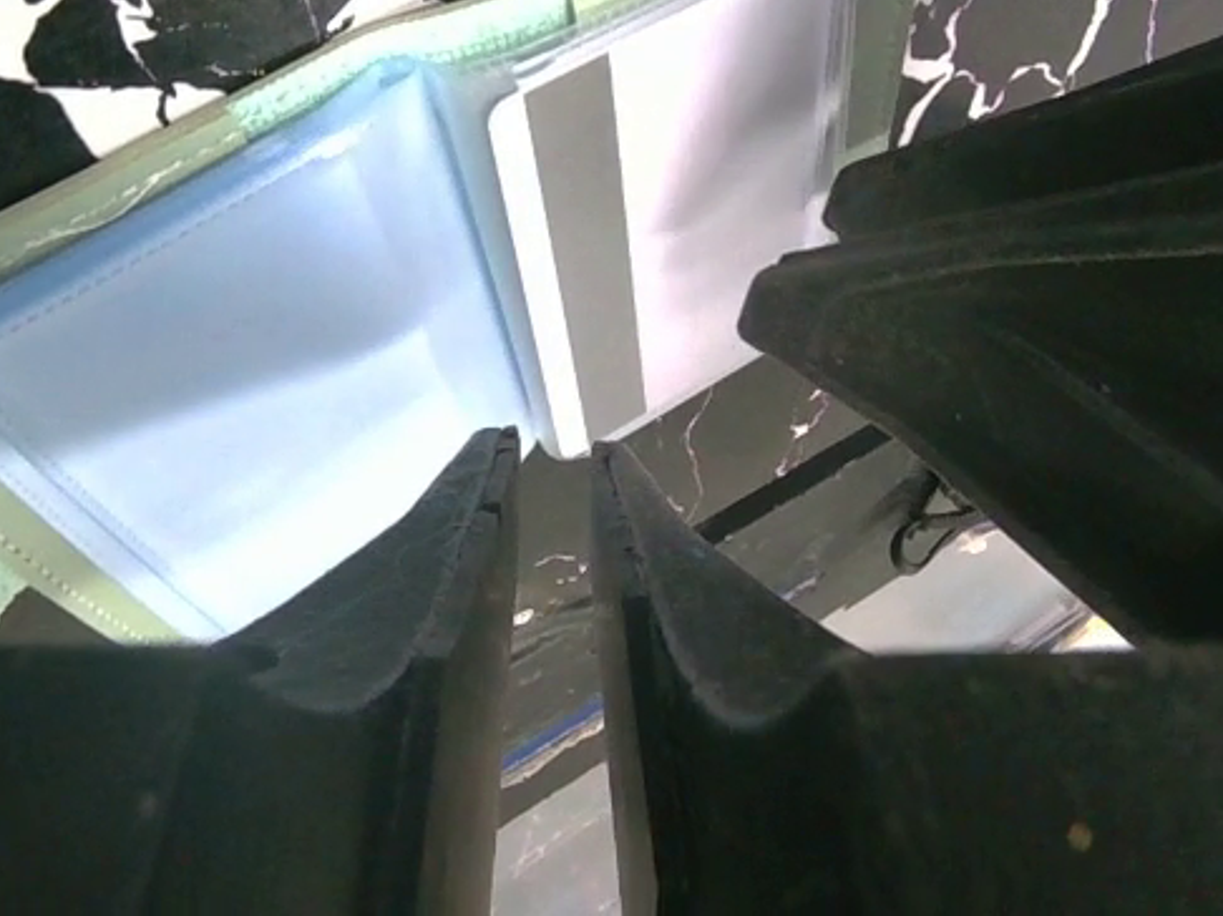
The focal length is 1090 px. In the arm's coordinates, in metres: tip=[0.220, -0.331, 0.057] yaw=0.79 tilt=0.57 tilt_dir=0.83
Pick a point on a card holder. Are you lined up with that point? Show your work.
Card holder: at (172, 461)
Where the gripper would land: (437, 308)
Offset right in the picture ≈ -0.044 m
Offset up in the picture ≈ -0.007 m
Picture right, in the arm's axes = (cos(yaw), sin(yaw)) = (cos(0.79), sin(0.79)) = (0.704, 0.710)
Picture up, in the arm's axes = (-sin(yaw), cos(yaw)) = (-0.710, 0.704)
Move = offset right × picture right + offset up × picture up = -0.044 × (0.704, 0.710) + (-0.007) × (-0.710, 0.704) = (-0.026, -0.036) m
Target = tip + move = (0.220, -0.331) + (-0.026, -0.036) = (0.194, -0.367) m
Distance to move = √((-0.026)² + (-0.036)²) = 0.044 m
Lined up (within 0.02 m)? 0.044 ≥ 0.02, so no
